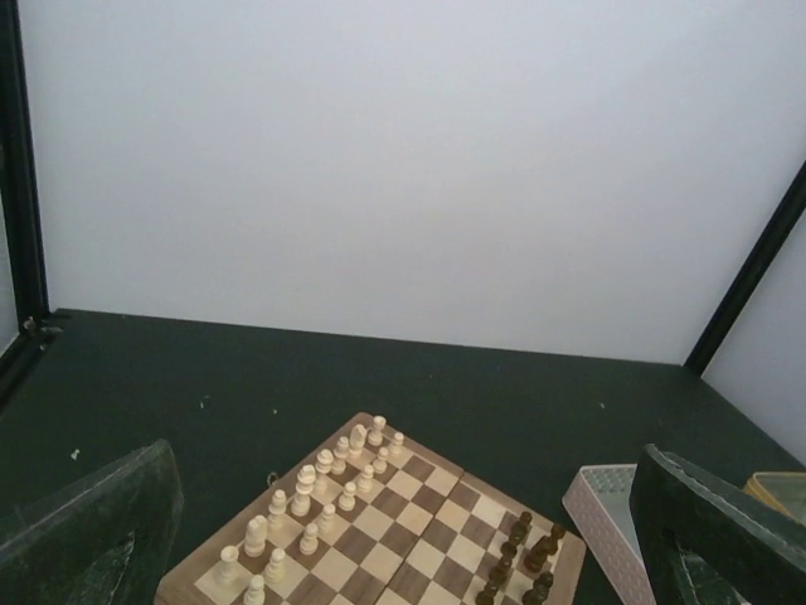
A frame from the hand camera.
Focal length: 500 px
Input: What's the move from fingertips to the board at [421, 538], per gripper axis? In metres, please.
Output: To get to the board: 0.012 m to the right, 0.327 m down and 0.252 m forward.
